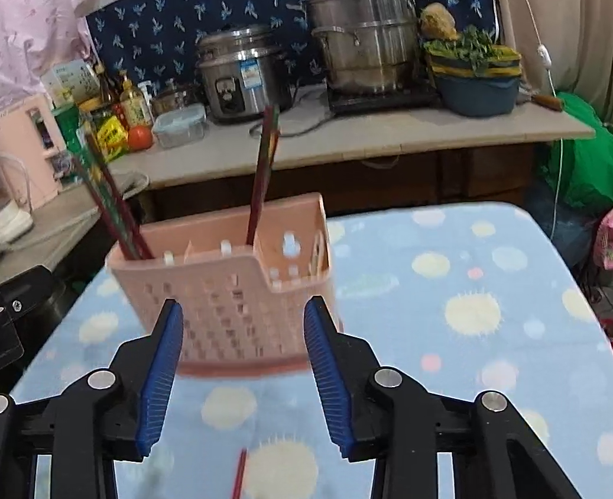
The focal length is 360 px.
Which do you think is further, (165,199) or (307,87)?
(307,87)

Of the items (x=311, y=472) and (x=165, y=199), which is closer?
(x=311, y=472)

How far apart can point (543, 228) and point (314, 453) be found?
971mm

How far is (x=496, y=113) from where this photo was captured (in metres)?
0.73

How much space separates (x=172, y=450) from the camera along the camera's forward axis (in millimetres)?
277

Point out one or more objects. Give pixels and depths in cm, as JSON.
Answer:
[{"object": "pink slotted plastic utensil basket", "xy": [235, 295], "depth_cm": 28.4}]

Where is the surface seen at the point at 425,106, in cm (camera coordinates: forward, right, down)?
(84.2, 31.3, -34.8)

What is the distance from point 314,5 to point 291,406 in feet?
2.80

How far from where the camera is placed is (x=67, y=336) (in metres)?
0.41

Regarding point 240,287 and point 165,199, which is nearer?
point 240,287

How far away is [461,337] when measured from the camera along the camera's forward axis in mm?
332

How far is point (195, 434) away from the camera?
291 millimetres

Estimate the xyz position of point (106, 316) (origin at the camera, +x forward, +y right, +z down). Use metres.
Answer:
(0.444, -0.269, 0.097)

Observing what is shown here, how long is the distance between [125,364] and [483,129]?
78.7cm

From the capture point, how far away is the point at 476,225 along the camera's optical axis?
474 millimetres

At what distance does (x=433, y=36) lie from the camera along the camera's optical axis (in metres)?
0.84

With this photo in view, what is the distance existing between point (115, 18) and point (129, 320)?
1185 millimetres

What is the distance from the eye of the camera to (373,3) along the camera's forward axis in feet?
2.26
